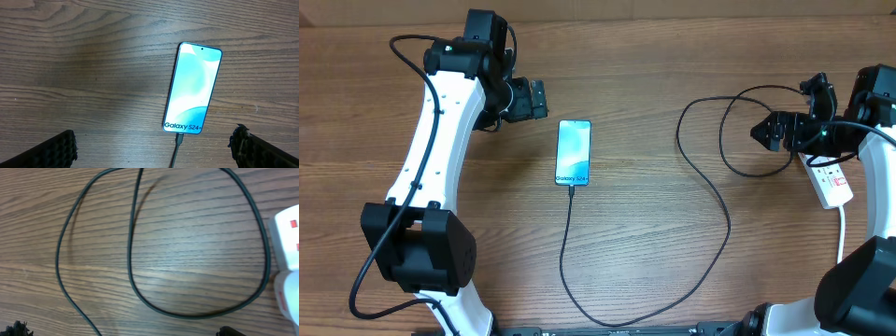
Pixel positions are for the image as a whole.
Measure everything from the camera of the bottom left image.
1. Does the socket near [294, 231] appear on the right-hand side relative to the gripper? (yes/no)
yes
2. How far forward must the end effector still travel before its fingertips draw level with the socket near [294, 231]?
10 centimeters
